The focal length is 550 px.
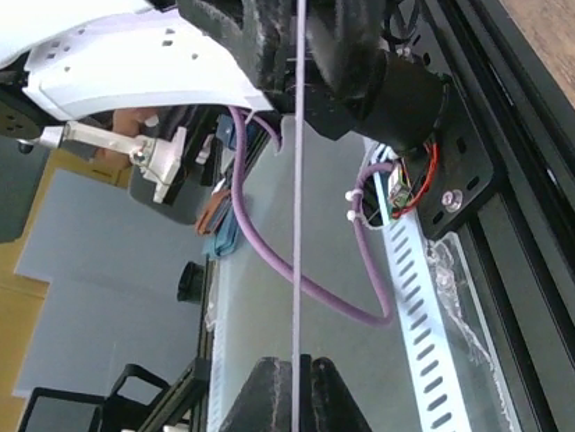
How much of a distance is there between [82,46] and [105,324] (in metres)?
3.227

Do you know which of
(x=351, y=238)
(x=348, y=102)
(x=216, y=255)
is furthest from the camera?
(x=216, y=255)

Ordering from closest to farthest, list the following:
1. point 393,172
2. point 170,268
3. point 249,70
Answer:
point 249,70 < point 393,172 < point 170,268

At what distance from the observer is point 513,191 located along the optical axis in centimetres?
32.3

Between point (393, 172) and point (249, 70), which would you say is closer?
point (249, 70)

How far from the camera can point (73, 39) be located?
0.382 m

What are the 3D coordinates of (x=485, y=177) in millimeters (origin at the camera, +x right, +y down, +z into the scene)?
(121, -24, 332)

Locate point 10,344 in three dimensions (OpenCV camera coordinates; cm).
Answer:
(-158.7, 73.6, 312.3)

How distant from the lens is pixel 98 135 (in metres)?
1.139

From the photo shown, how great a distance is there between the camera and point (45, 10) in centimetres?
32.5

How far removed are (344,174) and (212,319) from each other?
35.3cm

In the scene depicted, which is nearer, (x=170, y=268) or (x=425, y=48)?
(x=425, y=48)

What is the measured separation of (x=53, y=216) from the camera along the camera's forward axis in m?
3.474

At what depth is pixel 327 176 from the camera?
57.1cm

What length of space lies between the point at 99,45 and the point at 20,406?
3.226 metres

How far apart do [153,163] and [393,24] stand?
951 millimetres

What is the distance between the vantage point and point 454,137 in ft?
1.217

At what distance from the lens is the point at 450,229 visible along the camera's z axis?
0.357m

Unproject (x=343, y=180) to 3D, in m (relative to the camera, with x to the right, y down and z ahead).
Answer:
(0.055, -0.036, 0.537)

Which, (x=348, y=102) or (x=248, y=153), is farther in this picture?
(x=248, y=153)

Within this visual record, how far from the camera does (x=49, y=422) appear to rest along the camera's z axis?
2.612 metres

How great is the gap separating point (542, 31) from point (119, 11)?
262mm

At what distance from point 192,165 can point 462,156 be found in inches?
41.42
